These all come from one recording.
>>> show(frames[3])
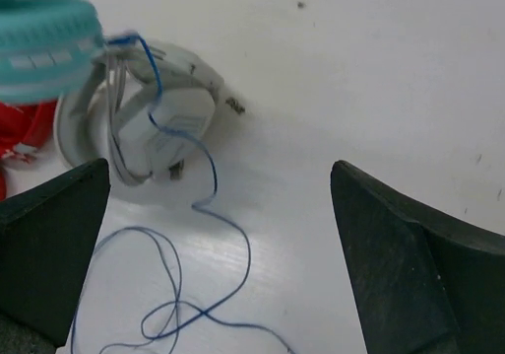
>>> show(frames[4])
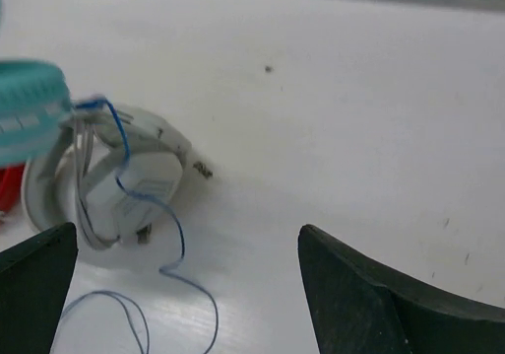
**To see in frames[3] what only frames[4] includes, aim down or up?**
up

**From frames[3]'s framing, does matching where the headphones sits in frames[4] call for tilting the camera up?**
yes

